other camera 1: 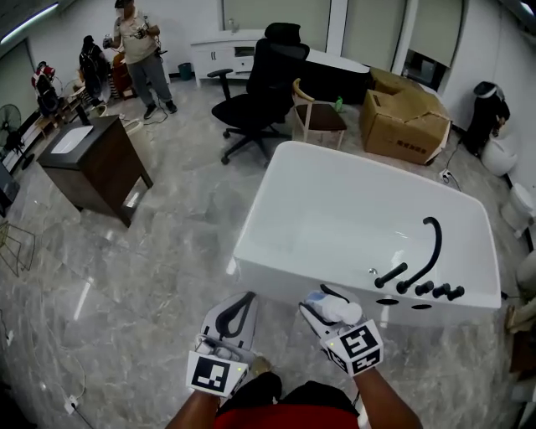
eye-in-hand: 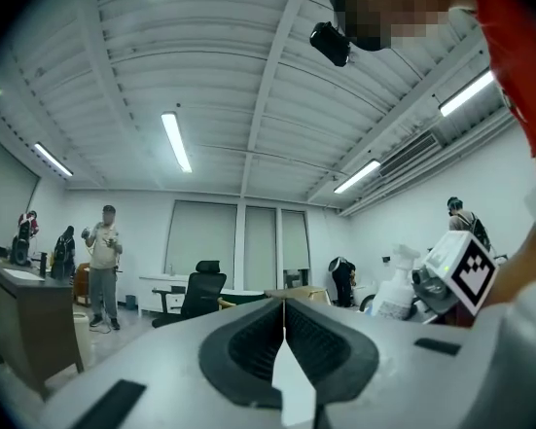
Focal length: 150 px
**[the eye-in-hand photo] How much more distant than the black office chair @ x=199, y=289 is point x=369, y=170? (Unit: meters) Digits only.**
0.60

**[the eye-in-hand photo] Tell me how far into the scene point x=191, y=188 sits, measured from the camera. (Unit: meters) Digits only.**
3.28

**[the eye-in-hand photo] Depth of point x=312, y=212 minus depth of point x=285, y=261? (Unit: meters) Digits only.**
0.59

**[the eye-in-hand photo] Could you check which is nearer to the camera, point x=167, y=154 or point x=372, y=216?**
point x=167, y=154

